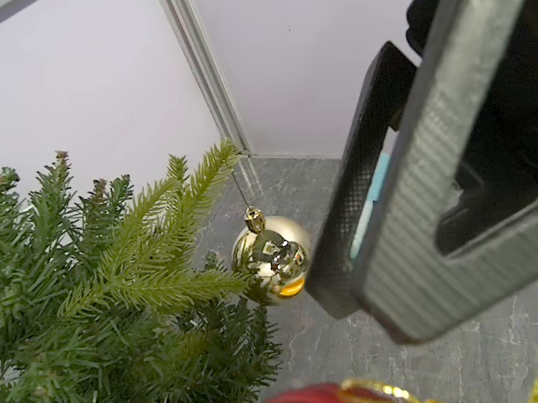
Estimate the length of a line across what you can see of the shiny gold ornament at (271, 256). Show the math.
Physical size ≈ 4.4 cm
Opposite edges: (262, 284), (285, 218)
Apparent size = sqrt((285 - 262)^2 + (284 - 218)^2) = 70 px
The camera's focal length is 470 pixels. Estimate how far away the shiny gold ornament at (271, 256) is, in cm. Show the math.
Depth = focal length * physical size / apparent size = 470 * 4.4 / 70 = 29.5 cm
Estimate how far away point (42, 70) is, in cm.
61.9
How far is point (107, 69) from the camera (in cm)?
70.2
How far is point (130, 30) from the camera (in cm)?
73.6
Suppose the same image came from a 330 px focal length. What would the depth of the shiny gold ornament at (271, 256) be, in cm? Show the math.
Depth = focal length * physical size / apparent size = 330 * 4.4 / 70 = 20.7 cm
